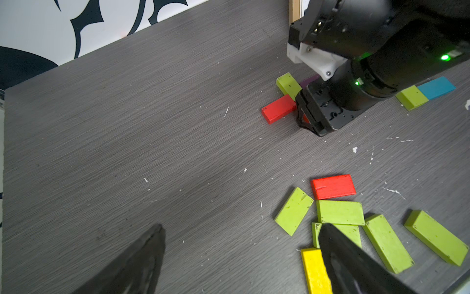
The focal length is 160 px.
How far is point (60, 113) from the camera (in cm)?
36.5
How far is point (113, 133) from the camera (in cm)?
33.3
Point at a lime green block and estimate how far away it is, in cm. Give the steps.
Position in the image: (395, 257)
Edges: (376, 250), (397, 237)
Span in the image = sqrt((397 - 376)^2 + (250 - 237)^2) = 25 px
True span ≈ 3.3 cm
Depth = focal length * true span / span in the image = 160 * 3.3 / 25 = 21.1 cm
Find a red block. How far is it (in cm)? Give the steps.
Position in the image: (332, 187)
Edges: (313, 190), (353, 184)
Span in the image = sqrt((353 - 313)^2 + (190 - 184)^2) = 40 px
True span ≈ 6.2 cm
Depth = focal length * true span / span in the image = 160 * 6.2 / 40 = 24.8 cm
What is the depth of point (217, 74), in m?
0.36
